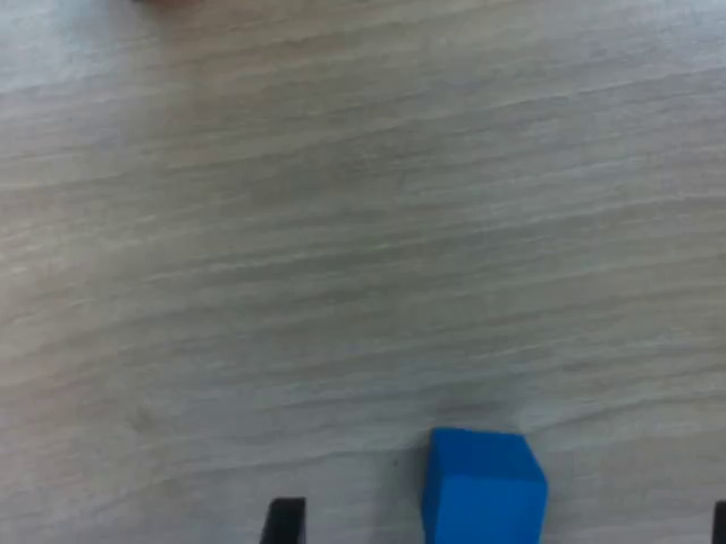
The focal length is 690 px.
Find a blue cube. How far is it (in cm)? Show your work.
Pixel: (484, 495)
Opposite edges: (425, 486), (547, 486)
Span in pixels = 547 - 425 = 122 px
Actual span ≈ 3.1 cm
Depth = focal length · actual span / span in pixels = 690 · 3.1 / 122 = 17.5 cm
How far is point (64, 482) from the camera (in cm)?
19.0
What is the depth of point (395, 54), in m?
0.167
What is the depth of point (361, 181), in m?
0.173
